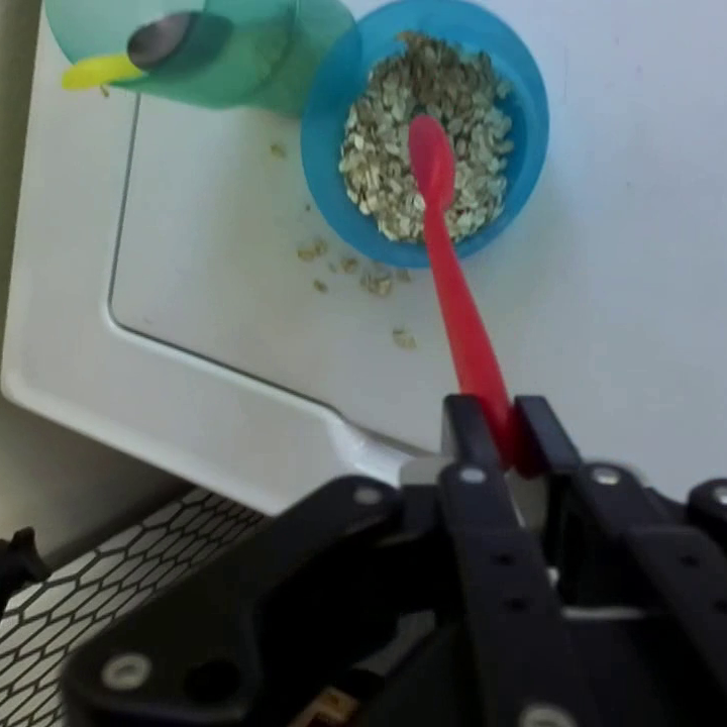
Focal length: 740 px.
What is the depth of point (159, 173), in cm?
45.4
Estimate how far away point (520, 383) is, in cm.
38.4
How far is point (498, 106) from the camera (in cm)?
35.5
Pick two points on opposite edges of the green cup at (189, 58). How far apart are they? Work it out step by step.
True span ~ 10.9 cm
Edge pixels: (69, 58), (322, 58)
Span in pixels = 322 - 69 = 253 px
